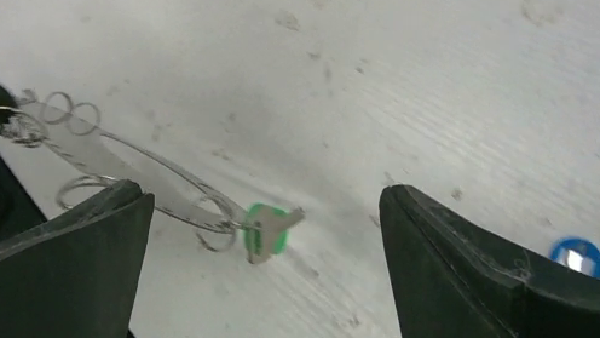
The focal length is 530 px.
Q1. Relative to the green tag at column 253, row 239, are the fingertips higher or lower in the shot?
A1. The fingertips are higher in the shot.

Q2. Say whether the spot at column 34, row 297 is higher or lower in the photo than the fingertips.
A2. The spot at column 34, row 297 is lower in the photo.

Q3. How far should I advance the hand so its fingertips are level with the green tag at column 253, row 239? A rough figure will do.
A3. Close to 0.07 m.

